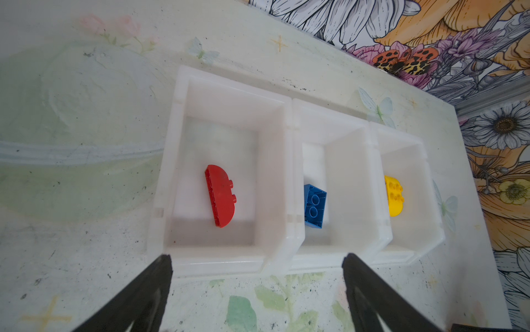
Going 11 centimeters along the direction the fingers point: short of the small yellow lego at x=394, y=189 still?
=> yes
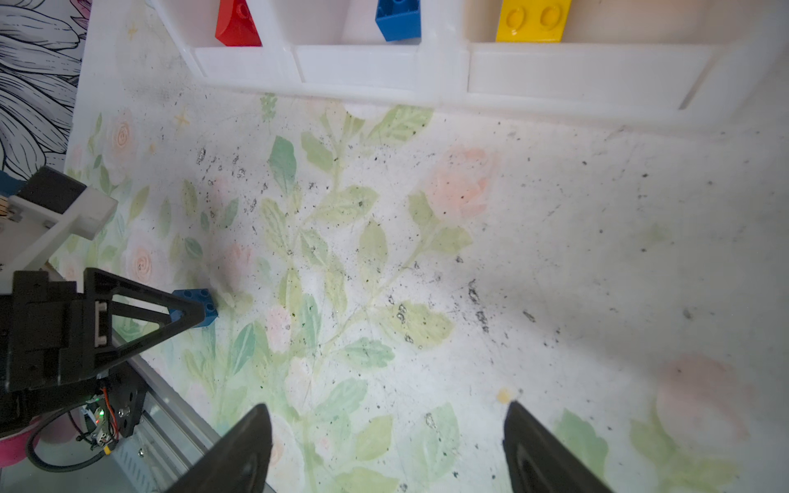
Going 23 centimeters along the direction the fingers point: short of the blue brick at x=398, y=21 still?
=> no
